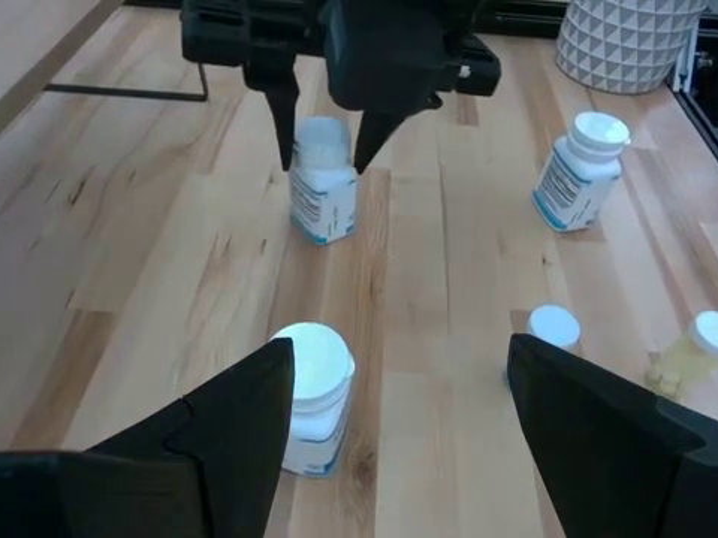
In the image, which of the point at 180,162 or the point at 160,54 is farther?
the point at 160,54

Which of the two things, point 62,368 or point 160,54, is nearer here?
point 62,368

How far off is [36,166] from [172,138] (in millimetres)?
116

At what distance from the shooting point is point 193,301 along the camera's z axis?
332mm

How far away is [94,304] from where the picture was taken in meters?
0.325

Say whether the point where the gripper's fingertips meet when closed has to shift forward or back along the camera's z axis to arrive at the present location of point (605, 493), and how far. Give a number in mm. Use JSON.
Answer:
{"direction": "back", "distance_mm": 39}

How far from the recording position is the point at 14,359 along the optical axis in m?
0.295

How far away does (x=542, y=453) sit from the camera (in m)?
0.090

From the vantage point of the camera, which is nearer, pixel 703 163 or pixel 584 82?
pixel 703 163

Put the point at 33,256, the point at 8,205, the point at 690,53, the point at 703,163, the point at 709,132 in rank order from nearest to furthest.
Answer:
the point at 33,256 < the point at 8,205 < the point at 703,163 < the point at 709,132 < the point at 690,53

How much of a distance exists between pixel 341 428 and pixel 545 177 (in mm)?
267

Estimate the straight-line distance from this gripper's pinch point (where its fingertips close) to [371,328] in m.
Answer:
0.218

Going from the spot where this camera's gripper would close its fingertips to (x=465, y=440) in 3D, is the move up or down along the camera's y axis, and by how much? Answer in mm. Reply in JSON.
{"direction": "down", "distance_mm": 79}

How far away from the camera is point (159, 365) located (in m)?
0.299

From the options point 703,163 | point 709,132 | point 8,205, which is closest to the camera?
point 8,205

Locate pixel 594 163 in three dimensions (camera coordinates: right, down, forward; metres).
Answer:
(0.172, -0.077, 0.355)

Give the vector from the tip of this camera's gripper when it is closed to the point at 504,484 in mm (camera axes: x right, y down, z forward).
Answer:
(71, 99, 155)

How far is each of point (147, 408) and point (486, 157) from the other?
35.5 cm

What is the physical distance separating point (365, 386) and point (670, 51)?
1.649ft

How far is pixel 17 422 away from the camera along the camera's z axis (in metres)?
0.271

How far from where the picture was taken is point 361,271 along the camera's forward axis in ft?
1.173

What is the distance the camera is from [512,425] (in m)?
0.287

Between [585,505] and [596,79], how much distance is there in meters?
0.580

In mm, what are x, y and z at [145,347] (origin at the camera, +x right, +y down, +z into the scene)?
(-136, 50, 306)

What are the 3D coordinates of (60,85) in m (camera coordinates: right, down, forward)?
(-0.309, -0.190, 0.497)

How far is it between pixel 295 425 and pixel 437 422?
10.7 centimetres

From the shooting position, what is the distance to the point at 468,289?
1.156 ft
